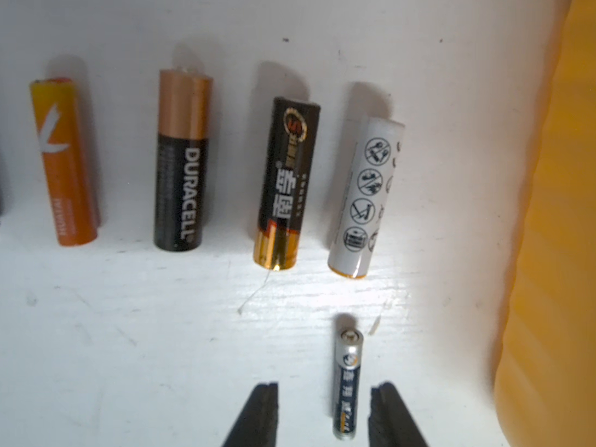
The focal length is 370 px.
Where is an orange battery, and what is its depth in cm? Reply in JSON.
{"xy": [56, 110], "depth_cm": 9.6}
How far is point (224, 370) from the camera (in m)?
0.136
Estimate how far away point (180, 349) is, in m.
0.131
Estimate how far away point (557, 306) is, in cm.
11.0
